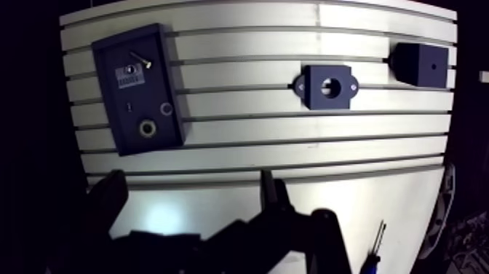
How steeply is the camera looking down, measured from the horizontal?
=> About 73 degrees
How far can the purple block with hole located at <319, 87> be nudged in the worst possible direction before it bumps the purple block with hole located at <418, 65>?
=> About 3 in
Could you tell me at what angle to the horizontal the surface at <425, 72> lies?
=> About 0 degrees
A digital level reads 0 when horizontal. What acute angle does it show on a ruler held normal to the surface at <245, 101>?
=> About 90 degrees
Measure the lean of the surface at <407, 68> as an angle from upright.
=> About 5 degrees
